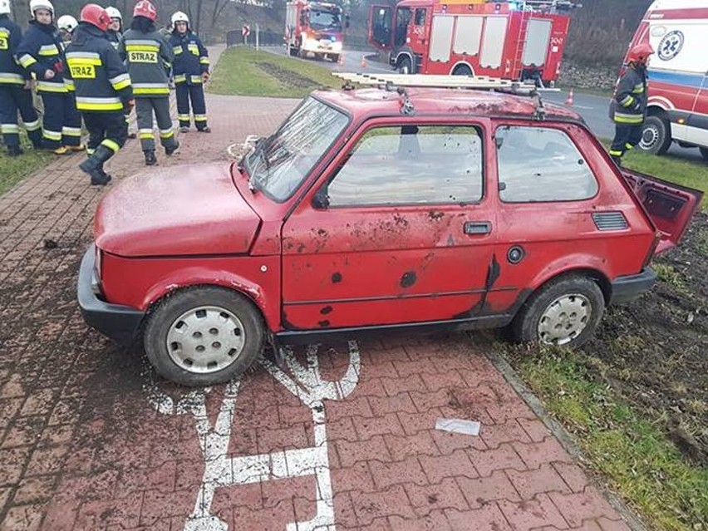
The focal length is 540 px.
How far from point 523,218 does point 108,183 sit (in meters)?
5.66

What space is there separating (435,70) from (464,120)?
695 inches

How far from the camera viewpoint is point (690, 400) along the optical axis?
3.57 m

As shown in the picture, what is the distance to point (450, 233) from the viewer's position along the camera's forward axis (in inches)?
132

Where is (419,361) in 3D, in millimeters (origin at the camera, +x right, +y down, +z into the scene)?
(454, 666, 3758)

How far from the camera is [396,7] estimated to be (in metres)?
22.4

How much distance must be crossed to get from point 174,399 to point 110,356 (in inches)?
25.6

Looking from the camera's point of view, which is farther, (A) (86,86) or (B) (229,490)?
(A) (86,86)

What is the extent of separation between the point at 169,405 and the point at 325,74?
21.8 m

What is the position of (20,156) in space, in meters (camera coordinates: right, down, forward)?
(-5.00, -1.63, 8.08)

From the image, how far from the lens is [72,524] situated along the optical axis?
7.96ft

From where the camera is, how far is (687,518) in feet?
8.84

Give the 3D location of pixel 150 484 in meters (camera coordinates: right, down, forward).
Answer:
(-1.00, 1.08, 2.66)

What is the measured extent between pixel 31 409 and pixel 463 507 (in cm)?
243

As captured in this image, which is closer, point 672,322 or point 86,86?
point 672,322

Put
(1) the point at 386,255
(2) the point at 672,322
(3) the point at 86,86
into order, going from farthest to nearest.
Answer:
(3) the point at 86,86 → (2) the point at 672,322 → (1) the point at 386,255

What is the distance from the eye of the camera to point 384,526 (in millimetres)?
2523

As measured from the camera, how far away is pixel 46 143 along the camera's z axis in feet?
27.5

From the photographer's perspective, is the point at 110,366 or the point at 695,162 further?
the point at 695,162

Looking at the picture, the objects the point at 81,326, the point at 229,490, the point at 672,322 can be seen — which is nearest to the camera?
the point at 229,490

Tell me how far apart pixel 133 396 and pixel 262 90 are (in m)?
15.0

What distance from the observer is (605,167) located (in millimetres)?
3705
